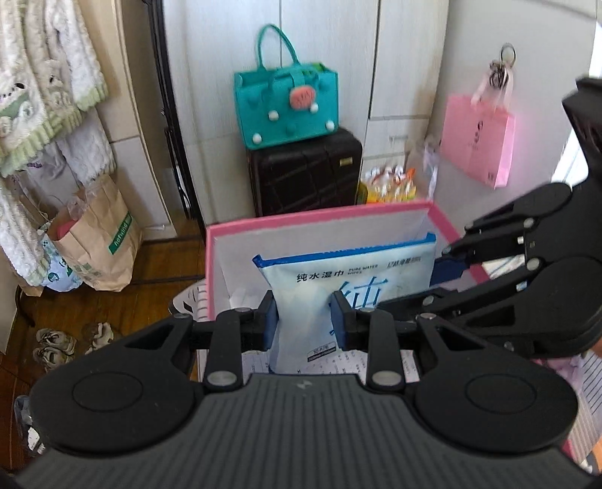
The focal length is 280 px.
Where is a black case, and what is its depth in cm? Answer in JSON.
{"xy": [312, 173], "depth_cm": 84.5}
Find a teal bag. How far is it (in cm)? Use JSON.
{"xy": [289, 104], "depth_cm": 71.9}
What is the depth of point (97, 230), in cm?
72.7
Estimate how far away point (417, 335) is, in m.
0.089
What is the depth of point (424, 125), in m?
1.143
